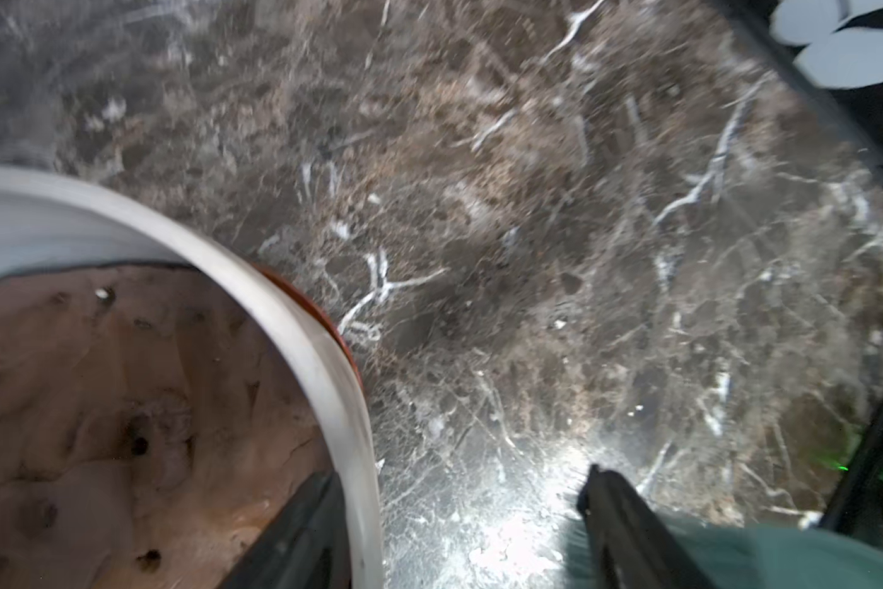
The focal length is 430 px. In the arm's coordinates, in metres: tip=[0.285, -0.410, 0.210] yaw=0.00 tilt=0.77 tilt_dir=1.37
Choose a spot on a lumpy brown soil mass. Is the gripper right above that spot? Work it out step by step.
Lumpy brown soil mass: at (93, 430)
Spot straight below the gripper: (406, 419)
Gap right in the picture ≈ -0.116 m
Gap up in the picture ≈ 0.006 m (as if seen from straight overhead; perspective puts the point's pixel below the landing spot)
Picture right, in the arm's axes = (cos(yaw), sin(yaw)) = (cos(0.00), sin(0.00)) = (1.000, 0.000)
Picture up, in the arm's axes = (-sin(yaw), cos(yaw)) = (0.000, 1.000)
Move = gap right · picture right + gap up · picture up = -0.116 · (1.000, 0.000) + 0.006 · (0.000, 1.000) = (-0.116, 0.006) m
New position = tip + move = (0.285, -0.410) + (-0.116, 0.006) = (0.169, -0.404) m
Length of the move = √((-0.116)² + 0.006²) = 0.116 m
Lined up (within 0.02 m)? 0.116 ≥ 0.02, so no
